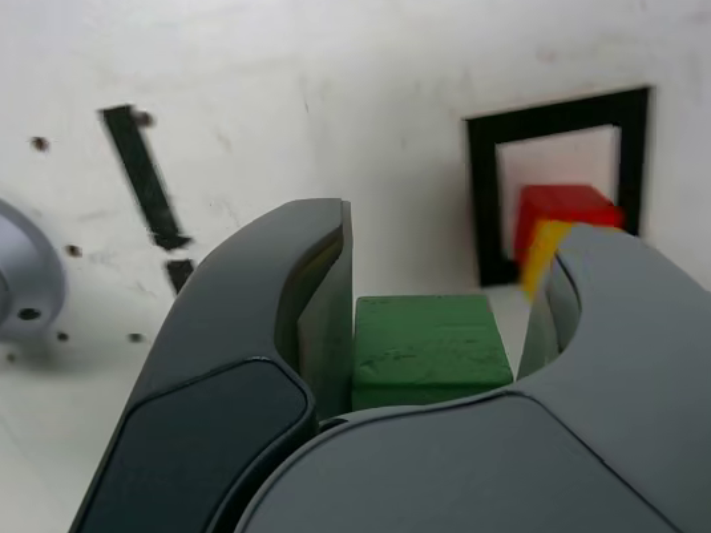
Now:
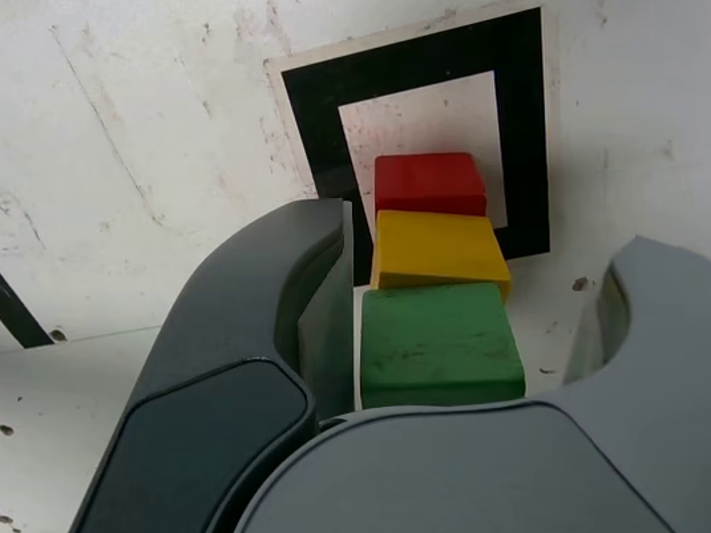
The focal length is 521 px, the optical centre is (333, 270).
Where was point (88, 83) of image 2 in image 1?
[316, 119]
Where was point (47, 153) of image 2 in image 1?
[267, 170]
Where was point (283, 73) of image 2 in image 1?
[466, 120]
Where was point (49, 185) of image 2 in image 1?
[261, 195]
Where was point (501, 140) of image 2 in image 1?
[619, 176]
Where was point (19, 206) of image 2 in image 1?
[230, 211]
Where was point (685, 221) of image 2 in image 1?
out of view
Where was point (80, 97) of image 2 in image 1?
[307, 129]
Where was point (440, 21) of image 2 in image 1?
[583, 90]
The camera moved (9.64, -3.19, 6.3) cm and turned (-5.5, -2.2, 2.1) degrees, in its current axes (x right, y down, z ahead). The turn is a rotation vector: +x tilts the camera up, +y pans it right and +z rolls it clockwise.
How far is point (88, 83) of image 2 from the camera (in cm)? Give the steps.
In image 1: (316, 119)
Lens distortion: small
Without the rotation = (316, 119) rotated by (5.5, 2.2, -2.1) degrees = (329, 64)
Parallax in x = 329 - 88 = 241 px
Pixels from centre = 329 - 333 = -4 px
Depth = (focal length × move right - pixels from centre × move ahead) / parallax = (521 × 9.64 - (-4) × 6.3) / 241 = (5022.44 - (-25.2)) / 241 = 5047.64 / 241 = 20.9 cm
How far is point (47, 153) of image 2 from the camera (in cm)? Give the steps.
In image 1: (267, 170)
Lens distortion: small
Without the rotation = (267, 170) rotated by (5.5, 2.2, -2.1) degrees = (281, 120)
Parallax in x = 281 - 47 = 234 px
Pixels from centre = 281 - 333 = -52 px
Depth = (focal length × move right - pixels from centre × move ahead) / parallax = (521 × 9.64 - (-52) × 6.3) / 234 = (5022.44 - (-327.6)) / 234 = 5350.04 / 234 = 22.9 cm
